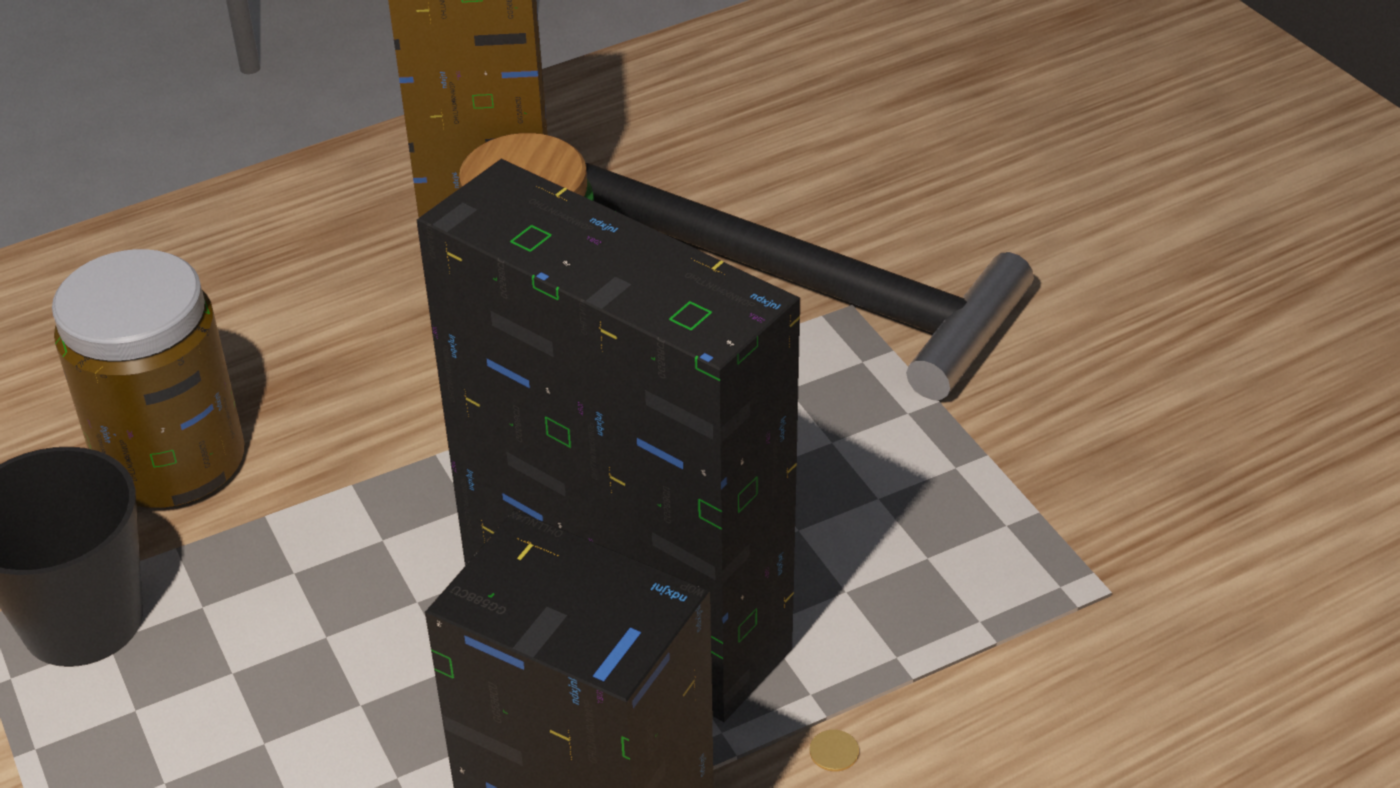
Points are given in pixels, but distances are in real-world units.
How much distance lies between the point at (x=111, y=651) and the point at (x=702, y=761), point to point? Tell me briefly. -> Close to 320 mm.
Along the viewing direction, how far away is the hammer near (x=838, y=276)? Tell me briefly. -> 1168 mm, roughly.
Q: distance between the box near (x=621, y=399) and the point at (x=7, y=382)? Tell me briefly. -> I'd say 462 mm.
How much depth separates the box near (x=621, y=399) from the jar near (x=149, y=373)? Tell me briefly. -> Around 145 mm deeper.
Is the gap between the camera and the coin near (x=834, y=750) smaller than 400 mm? True or false? -> False
Tell me how far into the scene the point at (x=489, y=768) sits, measured from the camera. Tell me briefly. -> It's 845 mm away.
what depth is the point at (x=111, y=651) at
Tell me briefly. -> Estimated at 993 mm.
Range to the point at (x=1295, y=727)? Tell me briefly. -> Looks like 955 mm.
